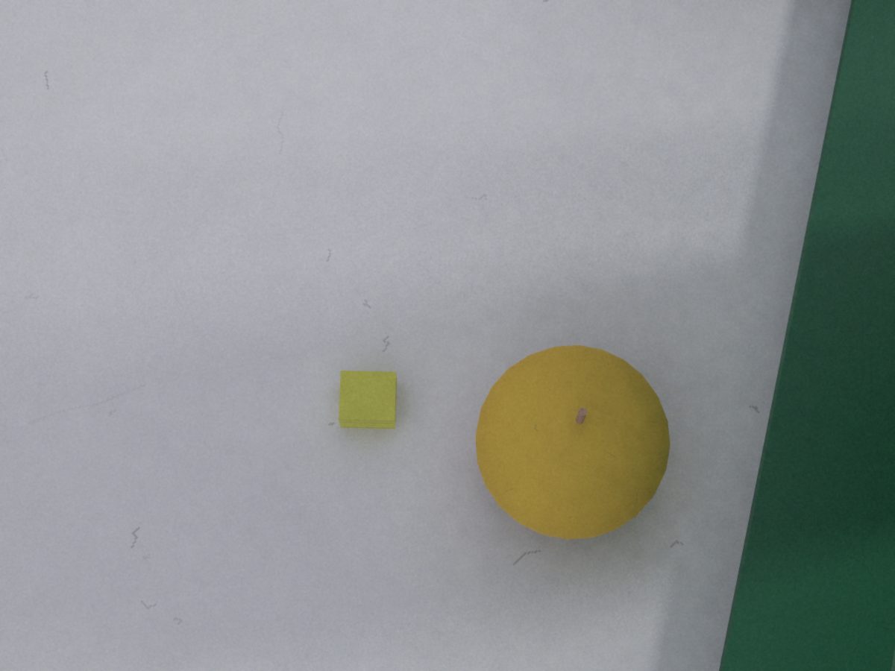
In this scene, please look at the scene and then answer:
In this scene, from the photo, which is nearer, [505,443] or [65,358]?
[505,443]

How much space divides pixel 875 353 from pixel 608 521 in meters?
0.118

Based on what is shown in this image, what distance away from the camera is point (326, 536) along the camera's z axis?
558 mm

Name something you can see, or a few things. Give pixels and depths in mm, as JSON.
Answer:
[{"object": "block", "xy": [368, 399], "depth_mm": 560}]

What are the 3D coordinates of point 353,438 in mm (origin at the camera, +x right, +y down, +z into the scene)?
(-32, 35, 568)

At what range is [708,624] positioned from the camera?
0.551 meters

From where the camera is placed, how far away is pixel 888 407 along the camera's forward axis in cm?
56.5

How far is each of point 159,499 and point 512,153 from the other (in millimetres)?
172

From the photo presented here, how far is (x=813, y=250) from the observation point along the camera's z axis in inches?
22.86

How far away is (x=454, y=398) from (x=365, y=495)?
4.5 centimetres

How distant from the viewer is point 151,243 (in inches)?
23.12

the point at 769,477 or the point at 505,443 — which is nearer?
the point at 505,443

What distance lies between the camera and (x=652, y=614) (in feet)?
1.811

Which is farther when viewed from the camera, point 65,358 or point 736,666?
point 65,358

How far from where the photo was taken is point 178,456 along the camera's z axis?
0.565 metres

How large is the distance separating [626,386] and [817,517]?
86 mm

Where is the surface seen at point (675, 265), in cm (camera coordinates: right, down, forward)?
(7.9, -2.4, 58.7)

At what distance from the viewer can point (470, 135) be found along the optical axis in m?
0.601
